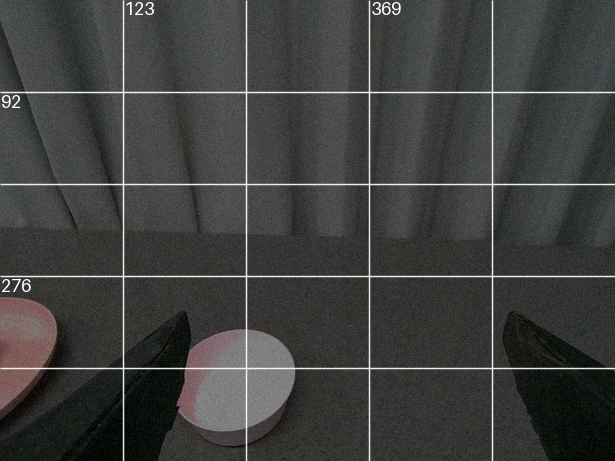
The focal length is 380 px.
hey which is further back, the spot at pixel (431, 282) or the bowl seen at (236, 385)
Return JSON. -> {"value": "spot at pixel (431, 282)"}
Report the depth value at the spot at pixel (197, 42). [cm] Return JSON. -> {"value_cm": 55.1}
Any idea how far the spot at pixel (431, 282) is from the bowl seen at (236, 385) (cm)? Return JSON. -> {"value_cm": 32.6}
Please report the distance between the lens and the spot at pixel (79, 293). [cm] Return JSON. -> {"value_cm": 55.9}
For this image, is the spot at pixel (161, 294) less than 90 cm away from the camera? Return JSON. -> {"value": true}
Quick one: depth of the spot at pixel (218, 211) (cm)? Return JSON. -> {"value_cm": 70.0}
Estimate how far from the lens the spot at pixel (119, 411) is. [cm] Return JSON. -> {"value_cm": 6.9}
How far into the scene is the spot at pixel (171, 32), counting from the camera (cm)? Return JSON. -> {"value_cm": 54.8}
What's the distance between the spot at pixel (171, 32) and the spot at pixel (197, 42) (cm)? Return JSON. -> {"value_cm": 3.9}
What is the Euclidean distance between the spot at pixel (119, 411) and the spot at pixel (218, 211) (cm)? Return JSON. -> {"value_cm": 65.0}
